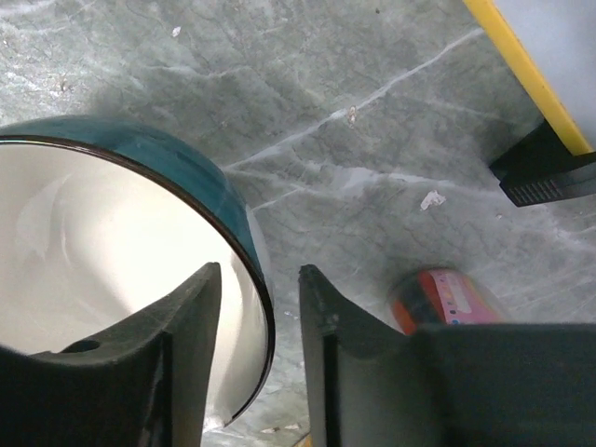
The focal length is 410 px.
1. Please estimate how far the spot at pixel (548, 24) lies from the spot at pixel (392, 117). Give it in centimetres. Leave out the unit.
5.5
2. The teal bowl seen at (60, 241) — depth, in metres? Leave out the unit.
0.158
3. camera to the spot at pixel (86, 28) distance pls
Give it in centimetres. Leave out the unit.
13.2
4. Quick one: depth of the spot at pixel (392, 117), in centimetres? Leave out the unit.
15.1
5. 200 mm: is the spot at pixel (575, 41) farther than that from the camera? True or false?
false
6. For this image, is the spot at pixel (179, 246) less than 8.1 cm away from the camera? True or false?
false
